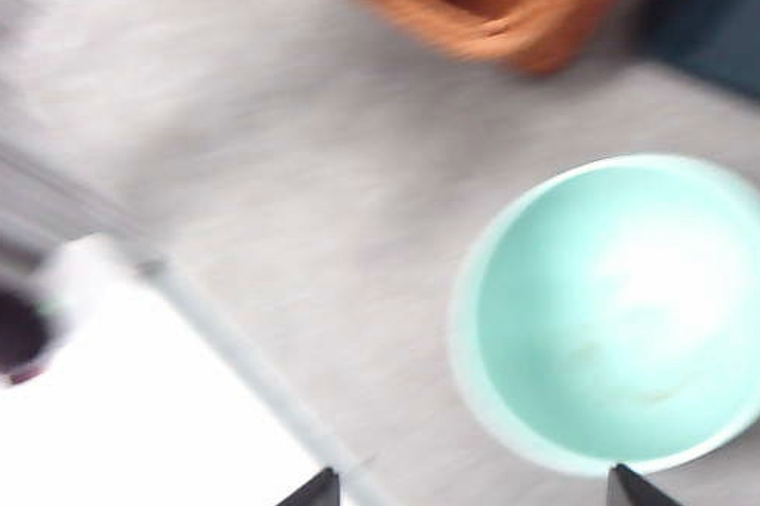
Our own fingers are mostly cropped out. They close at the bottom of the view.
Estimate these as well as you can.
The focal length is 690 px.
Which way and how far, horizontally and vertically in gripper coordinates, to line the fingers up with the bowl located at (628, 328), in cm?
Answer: Right by 6.8 centimetres and down by 3.9 centimetres
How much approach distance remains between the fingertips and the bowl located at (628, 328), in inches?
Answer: 6.9 inches
